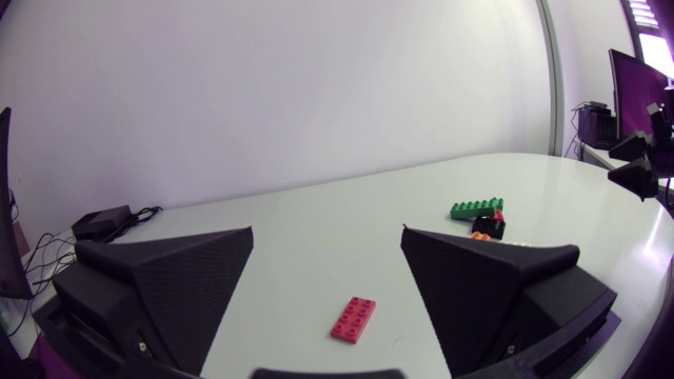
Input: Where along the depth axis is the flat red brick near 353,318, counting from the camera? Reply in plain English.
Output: Relative to the camera, the flat red brick near 353,318 sits at a depth of 24.0 centimetres.
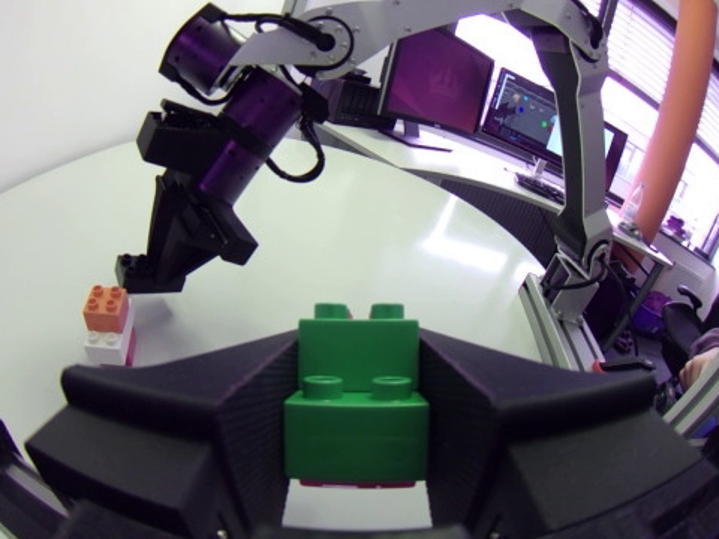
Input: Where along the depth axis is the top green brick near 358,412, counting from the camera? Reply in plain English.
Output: Relative to the camera, the top green brick near 358,412 sits at a depth of 6.9 centimetres.
